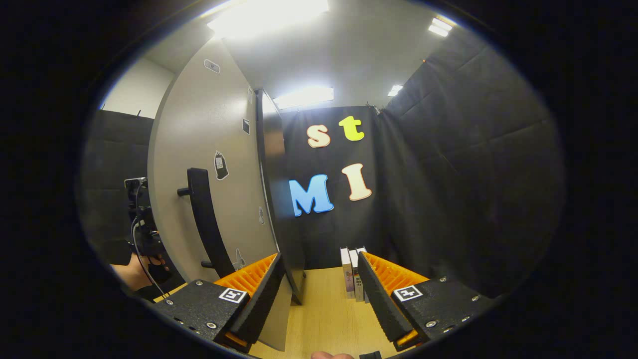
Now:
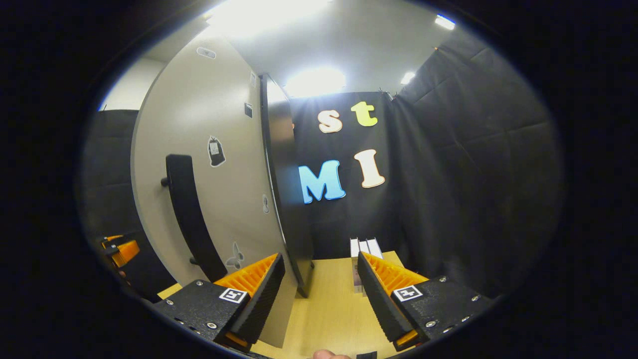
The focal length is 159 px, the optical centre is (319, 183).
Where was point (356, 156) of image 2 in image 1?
[343, 170]
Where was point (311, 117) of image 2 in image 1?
[300, 132]
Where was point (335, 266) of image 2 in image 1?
[327, 275]
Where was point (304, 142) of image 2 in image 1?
[294, 157]
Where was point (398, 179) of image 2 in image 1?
[384, 191]
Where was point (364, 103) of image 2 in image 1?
[351, 118]
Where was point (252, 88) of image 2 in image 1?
[249, 104]
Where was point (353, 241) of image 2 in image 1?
[343, 250]
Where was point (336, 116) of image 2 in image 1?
[324, 131]
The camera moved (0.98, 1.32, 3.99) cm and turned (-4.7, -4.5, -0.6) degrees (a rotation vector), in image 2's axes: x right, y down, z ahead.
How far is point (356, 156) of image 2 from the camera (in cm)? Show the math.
Match in image 1: (343, 170)
Lens distortion: small
Without the rotation = (343, 170) rotated by (4.7, 4.5, 0.6) degrees = (356, 157)
Disparity in y = 157 − 156 = 1 px, too small to triangulate
Depth by eye ≈ 104.1 cm
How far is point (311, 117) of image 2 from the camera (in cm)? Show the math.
Match in image 1: (300, 132)
Lens distortion: too large to triangulate
Depth by eye ≈ 116.0 cm
